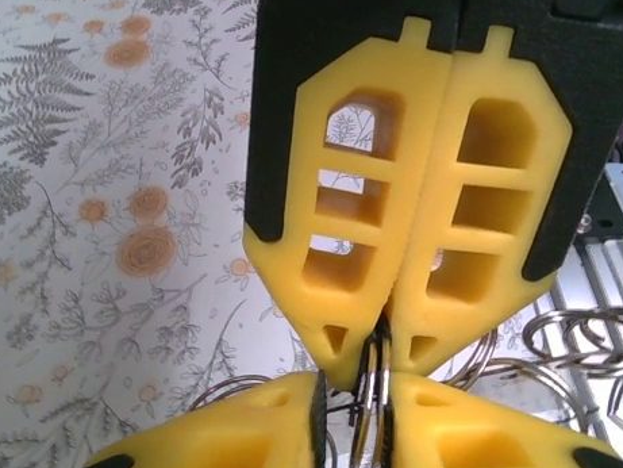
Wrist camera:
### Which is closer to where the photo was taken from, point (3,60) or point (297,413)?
point (297,413)

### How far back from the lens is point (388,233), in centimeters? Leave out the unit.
8.0

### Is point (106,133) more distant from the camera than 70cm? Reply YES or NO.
NO

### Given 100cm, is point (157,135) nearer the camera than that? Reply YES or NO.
YES

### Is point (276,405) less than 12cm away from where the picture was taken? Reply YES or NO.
YES

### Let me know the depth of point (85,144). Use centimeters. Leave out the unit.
42.1

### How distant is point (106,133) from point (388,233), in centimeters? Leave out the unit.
39.7

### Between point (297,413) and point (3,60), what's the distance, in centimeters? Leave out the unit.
52.1

